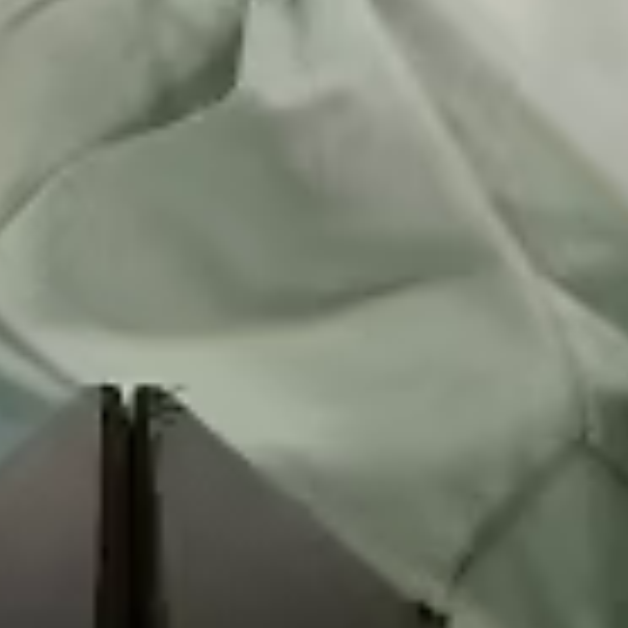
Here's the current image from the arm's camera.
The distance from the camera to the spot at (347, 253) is 19.6 inches.
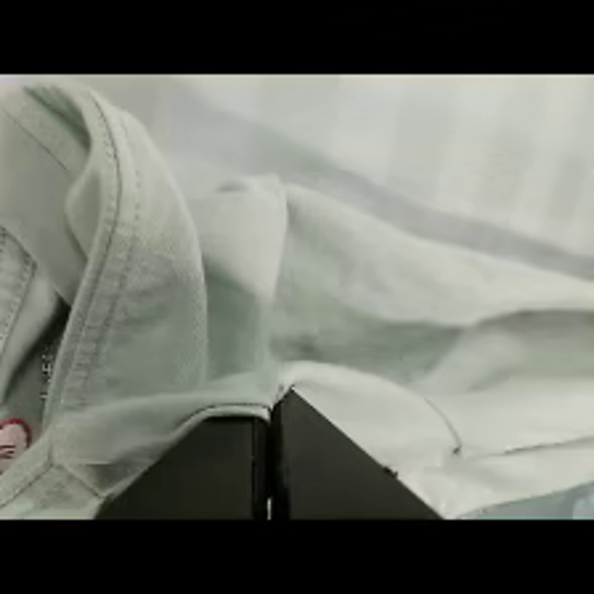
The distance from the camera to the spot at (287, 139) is 9.5 inches.
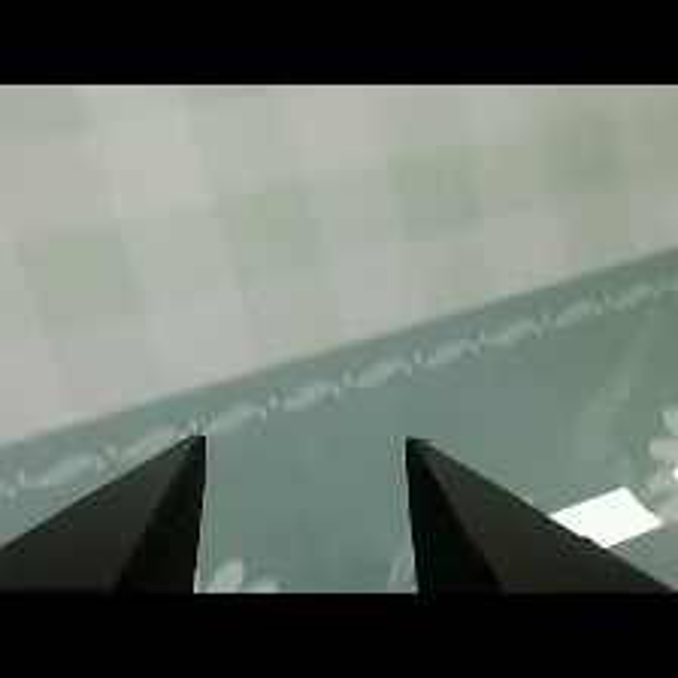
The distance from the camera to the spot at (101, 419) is 11.5 inches.
